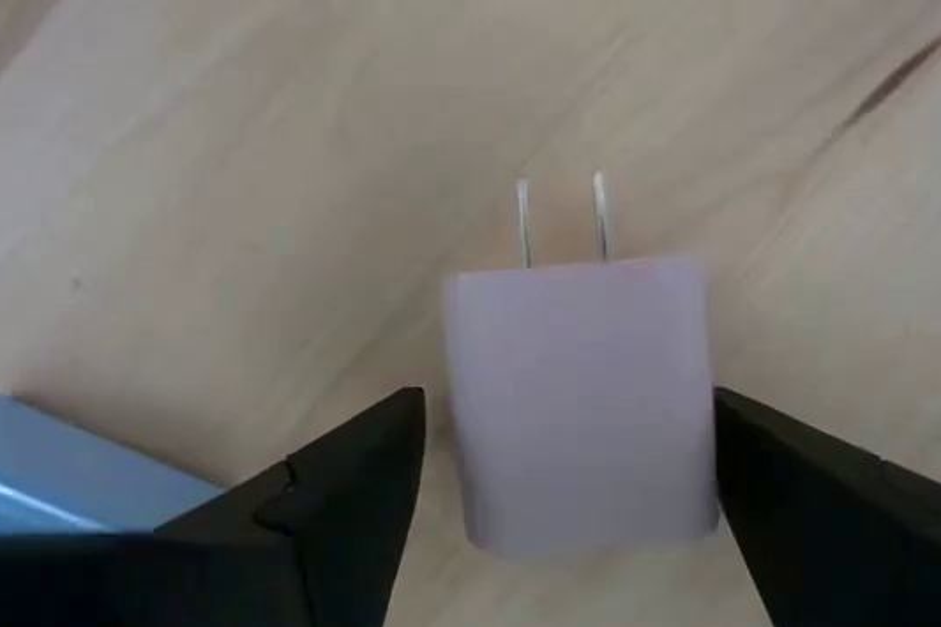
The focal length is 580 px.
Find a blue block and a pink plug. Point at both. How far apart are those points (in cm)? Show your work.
Blue block: pixel (45, 477), depth ≈ 10.0 cm
Pink plug: pixel (578, 398), depth ≈ 8.8 cm
Gap across the image ≈ 9.4 cm
Depth gap = 10.0 − 8.8 = 1.2 cm
Total distance = √(gap across the image² + depth gap²) = √(9.4² + 1.2²) = 9.5 cm
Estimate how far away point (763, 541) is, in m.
0.086
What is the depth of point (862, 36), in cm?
10.3
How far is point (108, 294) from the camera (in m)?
0.115
